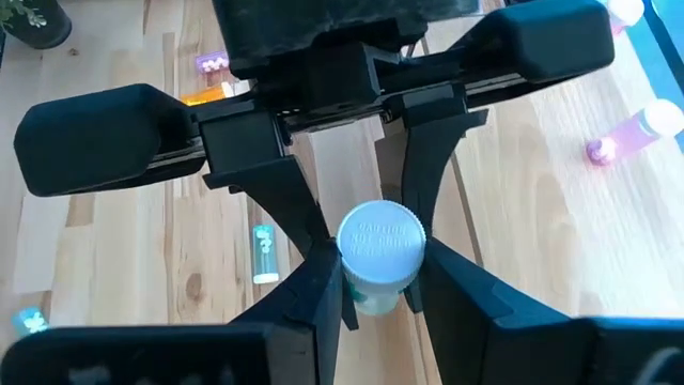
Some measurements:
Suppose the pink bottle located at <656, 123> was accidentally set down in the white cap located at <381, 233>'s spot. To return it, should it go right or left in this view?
right
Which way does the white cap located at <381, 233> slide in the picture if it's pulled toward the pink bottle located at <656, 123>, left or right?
right
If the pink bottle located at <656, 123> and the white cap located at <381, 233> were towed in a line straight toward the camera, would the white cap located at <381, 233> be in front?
yes
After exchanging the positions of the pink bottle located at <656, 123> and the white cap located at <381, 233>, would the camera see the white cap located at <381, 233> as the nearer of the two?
no
